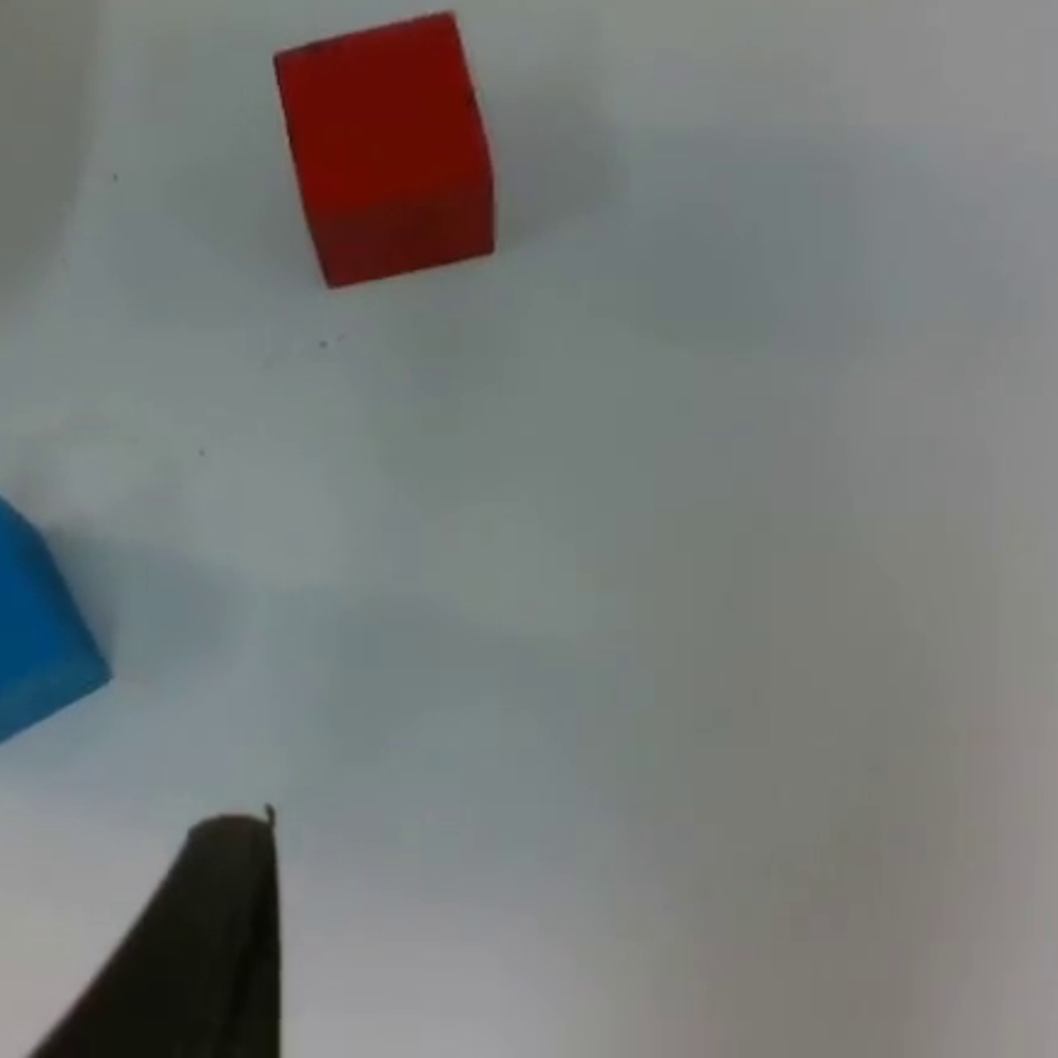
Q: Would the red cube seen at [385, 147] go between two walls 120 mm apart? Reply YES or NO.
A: YES
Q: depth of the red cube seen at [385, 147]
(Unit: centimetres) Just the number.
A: 37.4
